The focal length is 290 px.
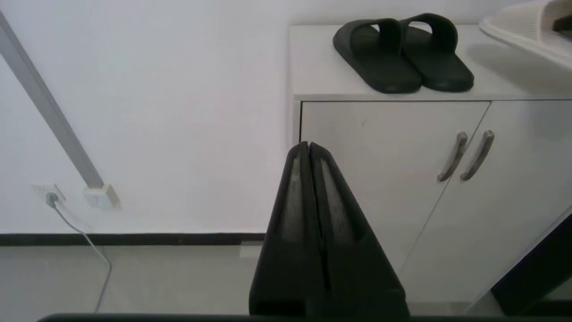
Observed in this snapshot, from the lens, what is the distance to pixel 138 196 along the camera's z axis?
3.113ft

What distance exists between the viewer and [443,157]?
46.4 centimetres

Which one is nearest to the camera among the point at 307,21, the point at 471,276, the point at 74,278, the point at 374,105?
the point at 374,105

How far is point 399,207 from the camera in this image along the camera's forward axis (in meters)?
0.545

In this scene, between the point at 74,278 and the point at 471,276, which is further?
the point at 74,278

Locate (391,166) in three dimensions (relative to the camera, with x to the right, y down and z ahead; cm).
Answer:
(17.8, 0.2, 47.2)

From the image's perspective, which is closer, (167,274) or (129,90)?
(129,90)

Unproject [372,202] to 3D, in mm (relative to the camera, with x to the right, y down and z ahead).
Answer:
(165, 68, 532)

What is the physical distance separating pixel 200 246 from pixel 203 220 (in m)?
0.141

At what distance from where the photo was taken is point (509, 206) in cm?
55.2

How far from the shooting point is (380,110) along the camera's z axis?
399 millimetres

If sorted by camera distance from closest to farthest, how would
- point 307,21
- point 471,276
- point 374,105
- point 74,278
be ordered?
point 374,105
point 307,21
point 471,276
point 74,278

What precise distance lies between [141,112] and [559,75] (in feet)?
2.750

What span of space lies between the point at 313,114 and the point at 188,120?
18.36 inches

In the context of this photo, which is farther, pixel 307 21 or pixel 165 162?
pixel 165 162

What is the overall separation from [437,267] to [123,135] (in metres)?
0.883

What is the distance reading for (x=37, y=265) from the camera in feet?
3.480

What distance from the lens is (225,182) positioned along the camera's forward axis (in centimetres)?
91.3

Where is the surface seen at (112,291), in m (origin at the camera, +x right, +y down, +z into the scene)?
(-0.586, 0.435, 1.005)

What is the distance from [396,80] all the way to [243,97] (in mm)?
421

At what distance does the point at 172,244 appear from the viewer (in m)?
1.112

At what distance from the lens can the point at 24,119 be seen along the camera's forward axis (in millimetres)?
756

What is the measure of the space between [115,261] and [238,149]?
2.221ft
